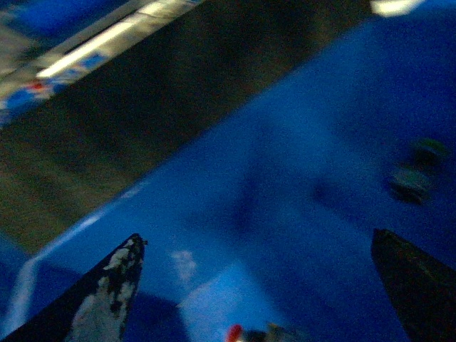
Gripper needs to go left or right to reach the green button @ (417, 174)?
right
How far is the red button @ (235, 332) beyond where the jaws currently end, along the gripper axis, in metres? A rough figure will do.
0.08 metres
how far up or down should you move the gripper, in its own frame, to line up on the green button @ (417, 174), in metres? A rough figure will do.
down 0.08 metres
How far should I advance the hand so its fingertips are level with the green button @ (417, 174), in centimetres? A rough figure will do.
19 centimetres
